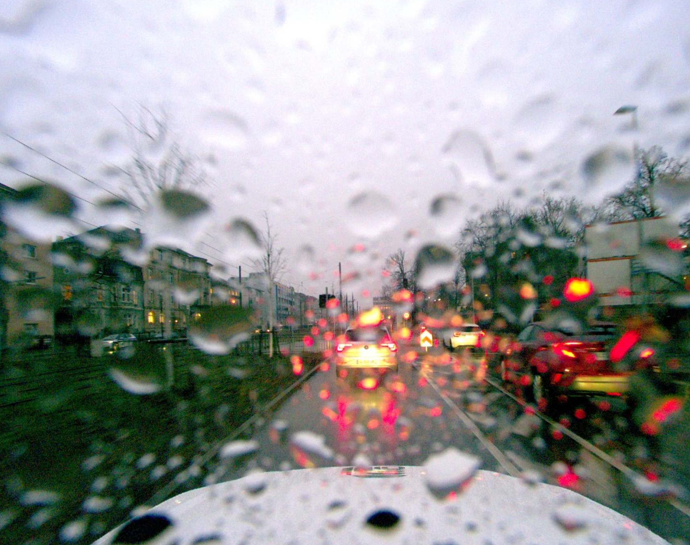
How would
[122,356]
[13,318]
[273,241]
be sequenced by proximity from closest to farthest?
[273,241] → [122,356] → [13,318]

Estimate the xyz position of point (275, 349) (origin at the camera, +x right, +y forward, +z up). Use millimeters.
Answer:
(-2925, 16613, -3253)

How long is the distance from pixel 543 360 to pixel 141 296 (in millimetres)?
70429

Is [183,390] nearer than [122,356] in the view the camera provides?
Yes

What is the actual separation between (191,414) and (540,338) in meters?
5.75

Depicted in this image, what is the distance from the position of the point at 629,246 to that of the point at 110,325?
62875 millimetres

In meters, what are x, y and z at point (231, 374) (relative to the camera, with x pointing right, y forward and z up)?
(-3.35, 11.65, -3.02)

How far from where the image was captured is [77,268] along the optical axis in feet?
177

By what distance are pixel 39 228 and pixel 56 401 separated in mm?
46275

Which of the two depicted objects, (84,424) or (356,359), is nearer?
(84,424)

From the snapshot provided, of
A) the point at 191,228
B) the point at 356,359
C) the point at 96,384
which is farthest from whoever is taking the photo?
the point at 96,384

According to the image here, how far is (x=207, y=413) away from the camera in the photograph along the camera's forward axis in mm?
6294

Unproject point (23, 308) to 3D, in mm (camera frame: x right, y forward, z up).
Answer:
(-33046, 42516, -3928)

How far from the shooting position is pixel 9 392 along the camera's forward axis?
10.8 metres

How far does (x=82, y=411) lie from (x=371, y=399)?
19.6ft

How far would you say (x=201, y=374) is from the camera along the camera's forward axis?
1250 cm

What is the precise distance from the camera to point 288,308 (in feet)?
104

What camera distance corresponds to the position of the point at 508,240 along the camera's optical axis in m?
44.9

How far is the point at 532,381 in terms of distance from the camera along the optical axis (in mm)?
5910

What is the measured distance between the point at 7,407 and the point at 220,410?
18.1 feet

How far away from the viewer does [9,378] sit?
14499 millimetres

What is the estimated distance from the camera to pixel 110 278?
191 ft

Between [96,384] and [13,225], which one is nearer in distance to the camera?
[96,384]
